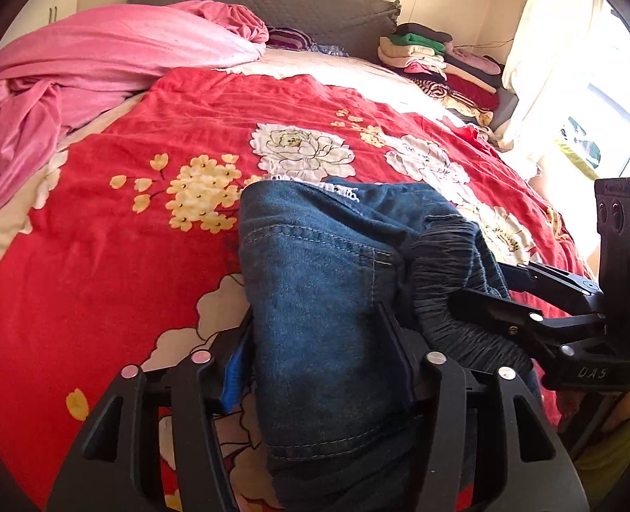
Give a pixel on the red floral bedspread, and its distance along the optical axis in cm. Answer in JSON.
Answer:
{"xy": [112, 253], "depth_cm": 13.5}

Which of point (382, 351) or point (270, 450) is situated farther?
point (382, 351)

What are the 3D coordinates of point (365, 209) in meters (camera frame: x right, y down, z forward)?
(0.033, -0.030, 0.160)

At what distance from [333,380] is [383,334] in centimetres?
2.8

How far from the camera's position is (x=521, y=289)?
0.141 metres

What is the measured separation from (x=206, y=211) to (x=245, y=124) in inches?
5.33

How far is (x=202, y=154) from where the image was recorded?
20.6cm

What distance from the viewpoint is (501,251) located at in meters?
0.231

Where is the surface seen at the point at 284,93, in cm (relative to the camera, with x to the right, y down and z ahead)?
(-5.8, -29.8, 39.5)

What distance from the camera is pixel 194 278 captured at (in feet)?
0.458

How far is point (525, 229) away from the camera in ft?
0.894

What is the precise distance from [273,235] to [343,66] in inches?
48.02

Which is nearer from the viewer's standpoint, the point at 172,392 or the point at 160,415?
the point at 172,392

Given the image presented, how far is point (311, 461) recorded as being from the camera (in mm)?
67

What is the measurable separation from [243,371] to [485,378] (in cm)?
8.9

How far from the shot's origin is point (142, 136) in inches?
7.59

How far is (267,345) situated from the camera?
84 millimetres

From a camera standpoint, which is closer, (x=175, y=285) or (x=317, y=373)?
(x=317, y=373)
